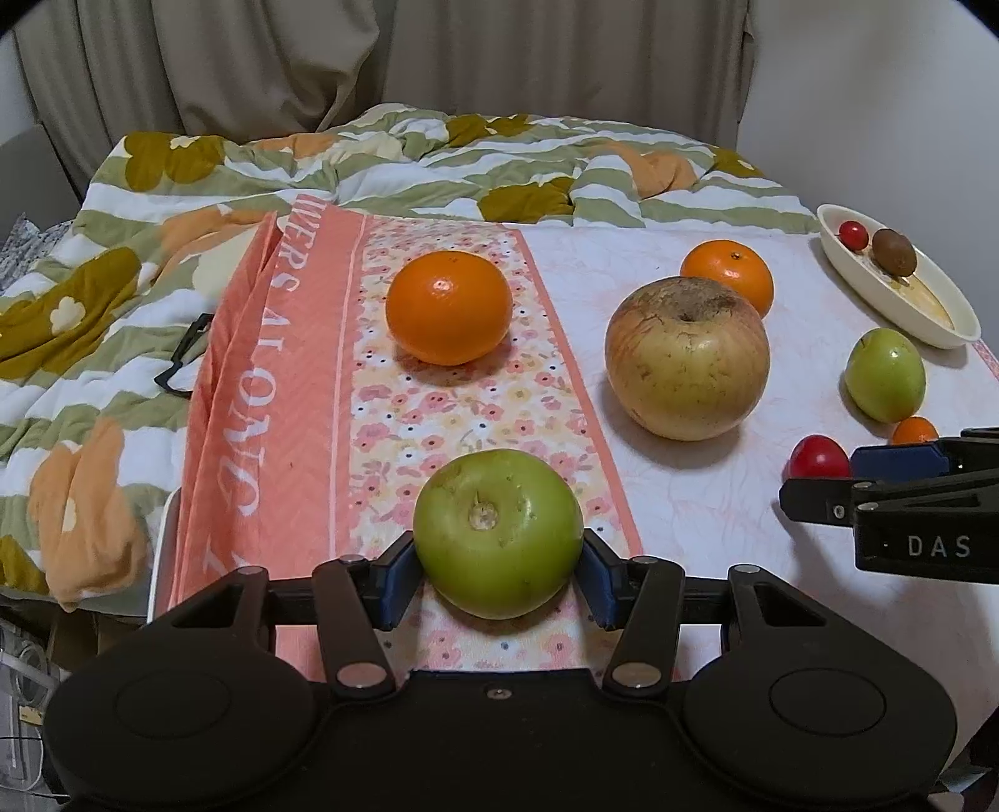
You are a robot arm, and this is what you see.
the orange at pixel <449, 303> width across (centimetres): 5.8
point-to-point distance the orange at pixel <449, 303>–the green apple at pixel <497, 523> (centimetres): 11.0
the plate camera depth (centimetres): 26.1
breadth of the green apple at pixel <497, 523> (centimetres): 4.8
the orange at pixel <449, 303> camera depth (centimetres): 19.6
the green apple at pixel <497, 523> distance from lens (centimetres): 12.4
